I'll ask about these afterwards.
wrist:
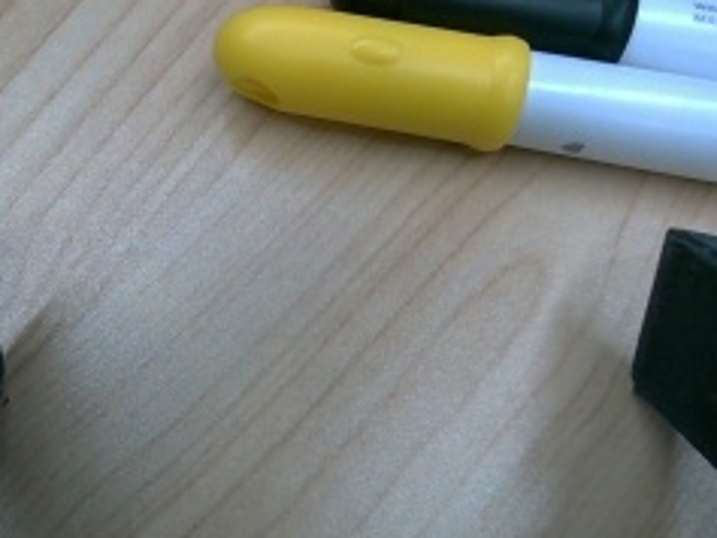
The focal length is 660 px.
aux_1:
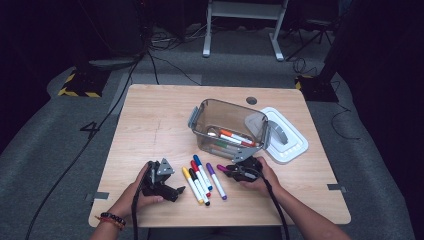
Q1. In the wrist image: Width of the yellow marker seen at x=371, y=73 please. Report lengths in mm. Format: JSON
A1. {"result_mm": 16}

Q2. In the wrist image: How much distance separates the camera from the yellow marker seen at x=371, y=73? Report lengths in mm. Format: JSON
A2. {"result_mm": 97}

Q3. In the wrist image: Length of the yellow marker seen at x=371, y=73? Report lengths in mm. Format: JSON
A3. {"result_mm": 46}

